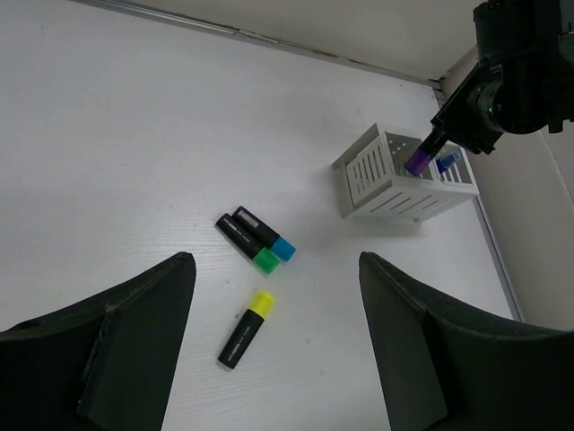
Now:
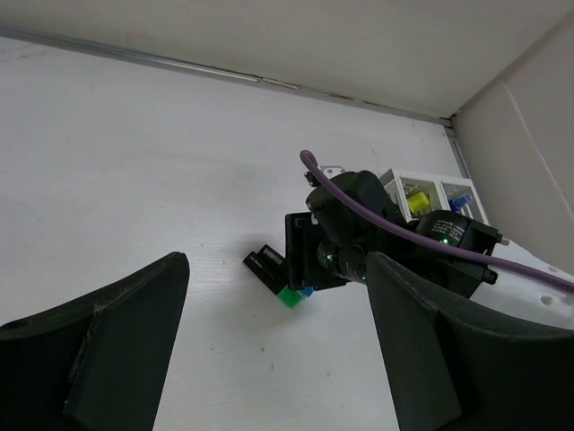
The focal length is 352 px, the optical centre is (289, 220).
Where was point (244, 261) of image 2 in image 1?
[217, 224]
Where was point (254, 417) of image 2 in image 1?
[228, 385]
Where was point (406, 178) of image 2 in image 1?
[392, 134]
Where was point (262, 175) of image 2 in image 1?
[238, 133]
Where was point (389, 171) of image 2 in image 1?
[373, 126]
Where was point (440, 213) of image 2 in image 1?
moved
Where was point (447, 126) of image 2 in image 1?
[437, 88]
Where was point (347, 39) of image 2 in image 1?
out of view
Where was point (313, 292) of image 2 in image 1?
[291, 256]
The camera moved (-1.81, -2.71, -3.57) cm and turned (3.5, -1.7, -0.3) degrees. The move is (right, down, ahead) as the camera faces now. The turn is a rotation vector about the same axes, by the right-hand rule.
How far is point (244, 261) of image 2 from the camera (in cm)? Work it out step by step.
Same point in image 1: (217, 224)
Lens distortion: small
With the camera's turn undone = (217, 224) rotated by (-3.5, 1.7, 0.3) degrees = (228, 245)
Parallax in x = 228 − 244 = -16 px
Pixels from centre = 228 − 289 = -61 px
Depth = (focal length × move right − pixels from centre × move ahead) / parallax = (352 × (-1.81) − (-61) × (-3.57)) / (-16) = (-637.12 − 217.77) / (-16) = -854.89 / (-16) = 53.4 cm
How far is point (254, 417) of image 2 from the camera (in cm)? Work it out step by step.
Same point in image 1: (228, 385)
Lens distortion: small
With the camera's turn undone = (228, 385) rotated by (-3.5, 1.7, 0.3) degrees = (236, 411)
Parallax in x = 236 − 254 = -18 px
Pixels from centre = 236 − 289 = -53 px
Depth = (focal length × move right − pixels from centre × move ahead) / parallax = (352 × (-1.81) − (-53) × (-3.57)) / (-18) = (-637.12 − 189.21) / (-18) = -826.33 / (-18) = 45.9 cm
